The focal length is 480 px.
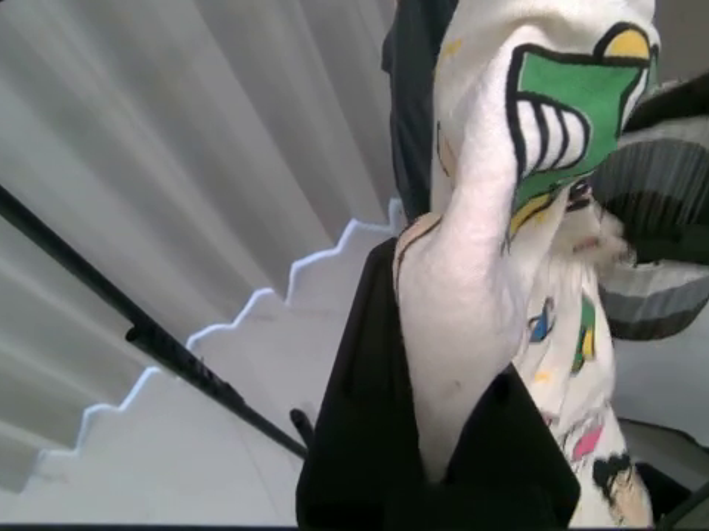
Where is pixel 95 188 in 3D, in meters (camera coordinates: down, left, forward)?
(-0.180, 0.603, 1.120)

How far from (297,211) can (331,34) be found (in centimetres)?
50.8

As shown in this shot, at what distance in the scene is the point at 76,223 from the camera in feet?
3.78

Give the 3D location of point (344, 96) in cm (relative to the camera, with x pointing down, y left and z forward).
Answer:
(-45.3, 2.6, 128.4)

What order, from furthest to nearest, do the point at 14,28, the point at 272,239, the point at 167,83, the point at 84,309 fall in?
the point at 272,239 > the point at 84,309 > the point at 167,83 > the point at 14,28

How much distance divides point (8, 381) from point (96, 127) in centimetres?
73.2

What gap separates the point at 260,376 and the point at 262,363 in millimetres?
43

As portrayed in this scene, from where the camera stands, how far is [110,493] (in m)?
1.32

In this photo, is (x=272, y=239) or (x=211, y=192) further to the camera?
(x=272, y=239)

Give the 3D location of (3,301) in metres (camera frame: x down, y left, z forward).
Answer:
(0.086, 0.833, 1.141)

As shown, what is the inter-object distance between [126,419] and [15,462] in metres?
0.31

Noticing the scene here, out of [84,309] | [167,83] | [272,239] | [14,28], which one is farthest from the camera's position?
[272,239]

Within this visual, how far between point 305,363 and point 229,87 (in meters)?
0.77

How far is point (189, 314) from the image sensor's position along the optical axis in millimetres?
1487

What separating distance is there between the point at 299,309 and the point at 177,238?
42.6 cm

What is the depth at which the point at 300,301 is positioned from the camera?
5.032 feet

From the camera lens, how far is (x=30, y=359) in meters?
1.26

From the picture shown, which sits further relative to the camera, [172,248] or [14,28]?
[172,248]

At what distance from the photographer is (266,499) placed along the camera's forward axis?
1.20m

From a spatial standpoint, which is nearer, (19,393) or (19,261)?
(19,261)

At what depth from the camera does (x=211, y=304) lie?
1501mm

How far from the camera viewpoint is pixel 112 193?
1.15m

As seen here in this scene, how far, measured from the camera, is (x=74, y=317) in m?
1.27
